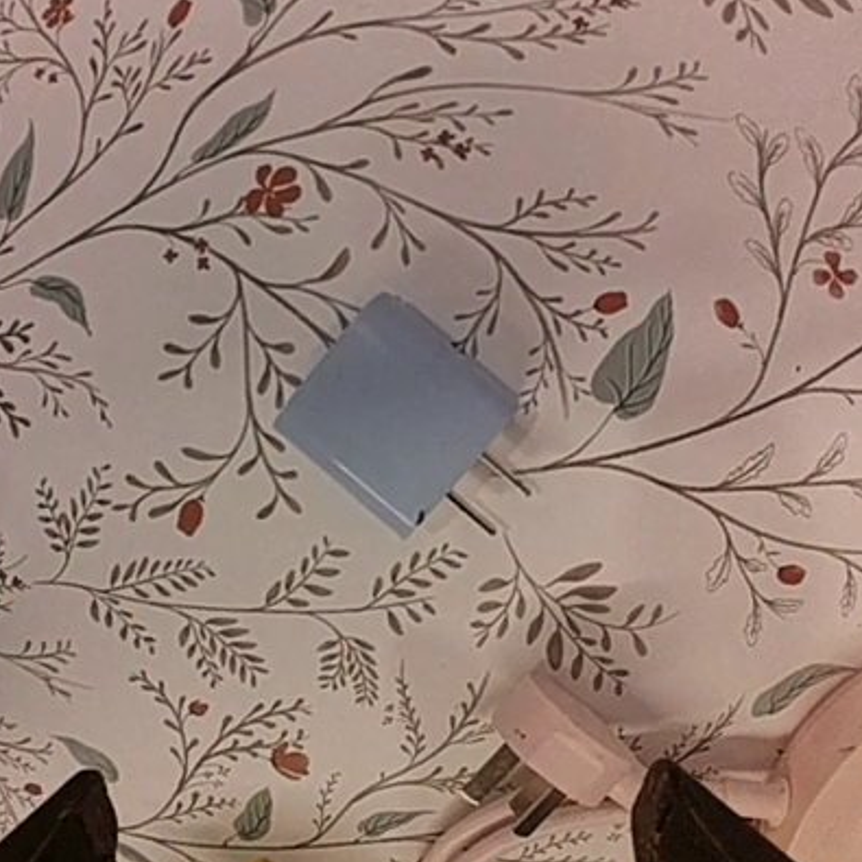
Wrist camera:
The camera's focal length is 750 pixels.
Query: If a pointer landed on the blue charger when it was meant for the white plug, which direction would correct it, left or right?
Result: right
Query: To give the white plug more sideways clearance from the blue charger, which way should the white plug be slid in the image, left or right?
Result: right
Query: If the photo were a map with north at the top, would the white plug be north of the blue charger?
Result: no
